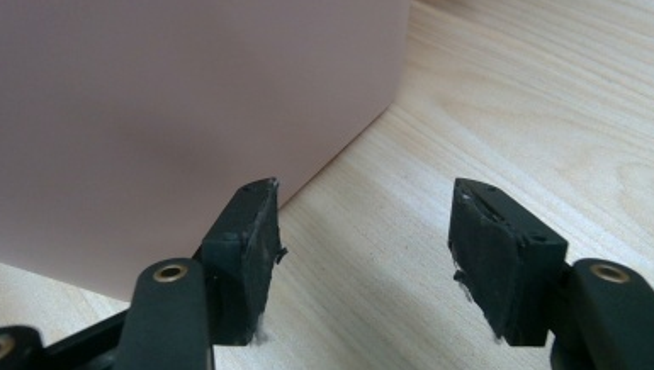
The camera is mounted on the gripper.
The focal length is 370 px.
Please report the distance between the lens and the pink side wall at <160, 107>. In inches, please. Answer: 3.1 in
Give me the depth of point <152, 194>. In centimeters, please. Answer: 9.1 cm
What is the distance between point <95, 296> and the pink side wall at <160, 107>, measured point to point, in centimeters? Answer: 10.1 cm
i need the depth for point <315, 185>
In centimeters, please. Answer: 15.5 cm
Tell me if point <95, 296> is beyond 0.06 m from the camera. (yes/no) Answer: yes
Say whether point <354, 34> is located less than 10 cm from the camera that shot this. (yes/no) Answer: no
